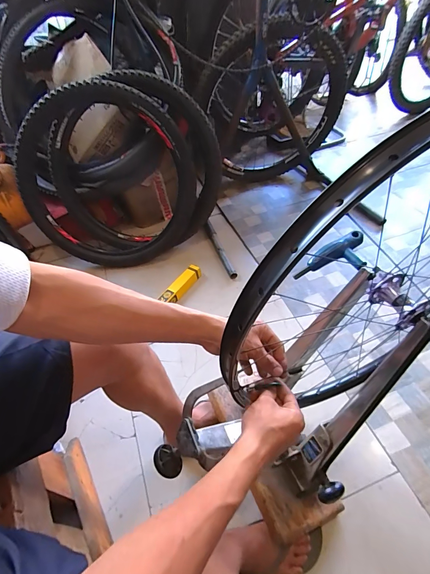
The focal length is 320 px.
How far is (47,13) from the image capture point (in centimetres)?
109.3

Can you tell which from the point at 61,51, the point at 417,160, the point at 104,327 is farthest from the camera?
the point at 417,160

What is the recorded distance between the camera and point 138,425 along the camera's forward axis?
2.941 feet

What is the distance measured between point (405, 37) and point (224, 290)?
1.796 meters

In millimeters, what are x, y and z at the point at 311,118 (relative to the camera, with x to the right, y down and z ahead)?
(595, -1033, 1936)

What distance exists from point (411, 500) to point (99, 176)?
1441 mm

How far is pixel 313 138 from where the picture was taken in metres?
1.566

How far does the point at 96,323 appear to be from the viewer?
0.379 metres

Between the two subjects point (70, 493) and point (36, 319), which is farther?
point (70, 493)

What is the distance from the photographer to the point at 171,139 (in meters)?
1.143

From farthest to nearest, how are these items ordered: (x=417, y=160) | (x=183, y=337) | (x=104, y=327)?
(x=417, y=160)
(x=183, y=337)
(x=104, y=327)

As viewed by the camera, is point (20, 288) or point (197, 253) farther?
point (197, 253)

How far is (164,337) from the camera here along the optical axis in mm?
434

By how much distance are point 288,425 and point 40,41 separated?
1.649 metres

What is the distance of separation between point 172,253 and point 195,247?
0.101 meters

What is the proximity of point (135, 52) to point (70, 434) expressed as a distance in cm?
136.2

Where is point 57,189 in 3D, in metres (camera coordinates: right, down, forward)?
(-0.637, -0.392, 1.274)

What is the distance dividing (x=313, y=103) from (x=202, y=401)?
7.938 ft

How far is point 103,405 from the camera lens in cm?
93.3

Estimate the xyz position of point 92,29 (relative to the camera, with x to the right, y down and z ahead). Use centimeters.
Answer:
(-44.7, -93.7, 114.9)

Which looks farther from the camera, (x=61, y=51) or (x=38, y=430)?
(x=61, y=51)

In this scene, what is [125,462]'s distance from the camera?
32.83 inches

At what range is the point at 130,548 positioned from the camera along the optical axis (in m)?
0.291
